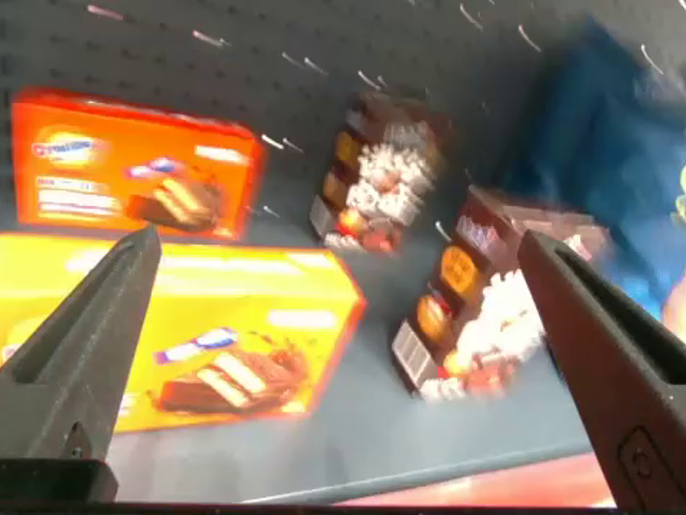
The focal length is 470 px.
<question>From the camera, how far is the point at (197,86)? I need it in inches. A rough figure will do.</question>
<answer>17 inches</answer>
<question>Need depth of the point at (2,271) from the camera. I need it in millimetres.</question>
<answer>183 millimetres</answer>
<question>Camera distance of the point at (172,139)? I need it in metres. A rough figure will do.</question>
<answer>0.39 metres</answer>
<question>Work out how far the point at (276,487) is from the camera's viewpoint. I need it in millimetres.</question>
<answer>260 millimetres</answer>
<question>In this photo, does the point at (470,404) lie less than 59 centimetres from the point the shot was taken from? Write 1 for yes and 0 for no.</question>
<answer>1</answer>
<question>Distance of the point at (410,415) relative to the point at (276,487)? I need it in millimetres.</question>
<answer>121 millimetres</answer>
